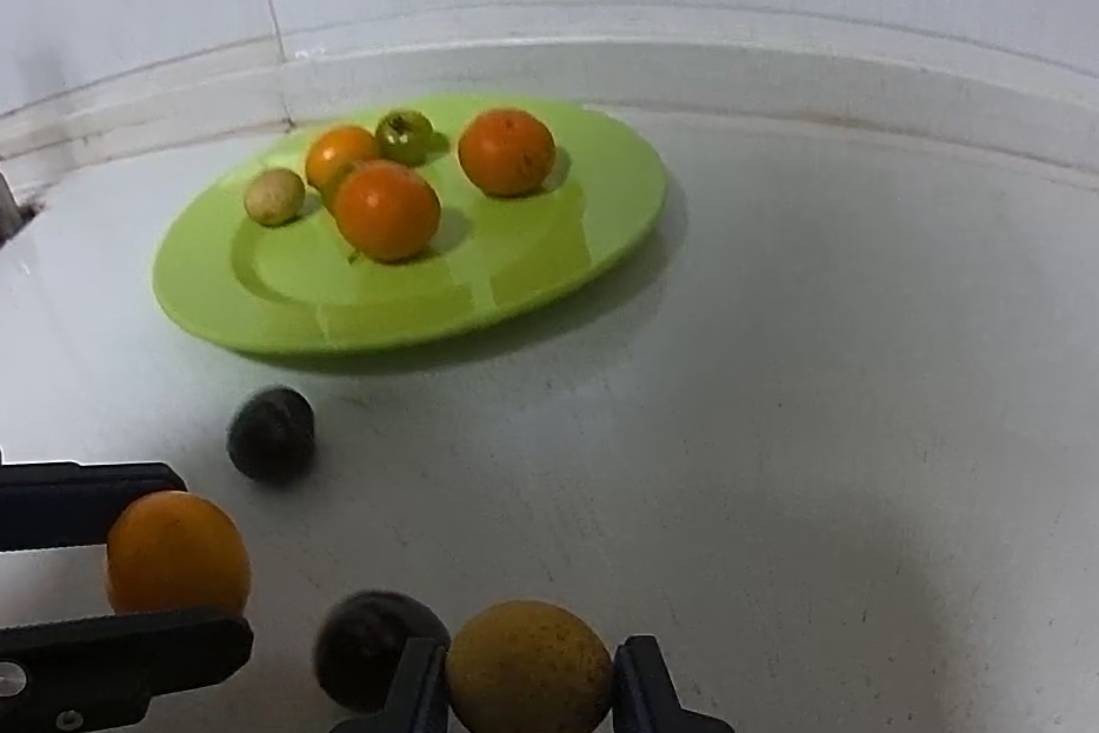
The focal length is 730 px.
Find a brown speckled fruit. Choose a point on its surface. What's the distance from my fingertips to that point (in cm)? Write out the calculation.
Where the fingertips would meet: pixel (535, 662), depth ≈ 12.9 cm
Brown speckled fruit: pixel (528, 675), depth ≈ 10.4 cm
Ahead = object depth - fingertip depth = 10.4 - 12.9 = -2.5 cm
Right of the fingertips ≈ -0.1 cm
Down from the fingertips ≈ -0.5 cm
Total distance = √(ahead² + right² + down²) = √((-2.5)² + (-0.1)² + (-0.5)²) = 2.6 cm
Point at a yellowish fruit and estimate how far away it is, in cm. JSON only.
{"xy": [273, 198], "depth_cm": 29.4}
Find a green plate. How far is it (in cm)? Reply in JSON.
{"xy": [234, 282], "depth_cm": 26.6}
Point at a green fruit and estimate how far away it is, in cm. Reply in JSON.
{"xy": [404, 134], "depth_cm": 32.0}
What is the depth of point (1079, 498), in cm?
17.4
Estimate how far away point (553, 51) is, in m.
0.361
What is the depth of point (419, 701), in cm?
9.7
